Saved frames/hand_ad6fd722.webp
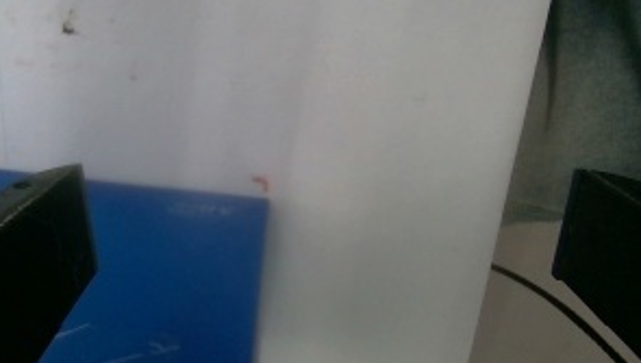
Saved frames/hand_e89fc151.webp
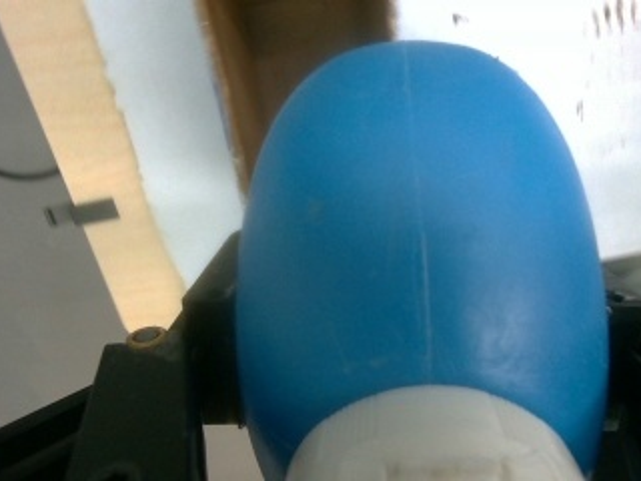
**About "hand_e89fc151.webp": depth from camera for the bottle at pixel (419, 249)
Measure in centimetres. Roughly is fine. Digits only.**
6

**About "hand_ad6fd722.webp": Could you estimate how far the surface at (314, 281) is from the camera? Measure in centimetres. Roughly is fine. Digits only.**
30

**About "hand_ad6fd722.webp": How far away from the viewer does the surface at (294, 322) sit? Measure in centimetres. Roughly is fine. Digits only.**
31

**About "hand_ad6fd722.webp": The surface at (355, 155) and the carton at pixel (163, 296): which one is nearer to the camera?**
carton at pixel (163, 296)

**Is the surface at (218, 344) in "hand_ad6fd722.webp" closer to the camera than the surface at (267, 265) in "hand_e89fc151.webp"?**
No

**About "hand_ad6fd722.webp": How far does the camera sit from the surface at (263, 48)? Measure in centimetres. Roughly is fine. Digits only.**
25

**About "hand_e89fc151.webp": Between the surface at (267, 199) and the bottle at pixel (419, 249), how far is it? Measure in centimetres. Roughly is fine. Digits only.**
3

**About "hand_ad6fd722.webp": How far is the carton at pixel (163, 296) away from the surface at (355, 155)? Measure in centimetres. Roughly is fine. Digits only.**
14

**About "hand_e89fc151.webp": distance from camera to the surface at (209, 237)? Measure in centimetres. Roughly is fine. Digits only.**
43

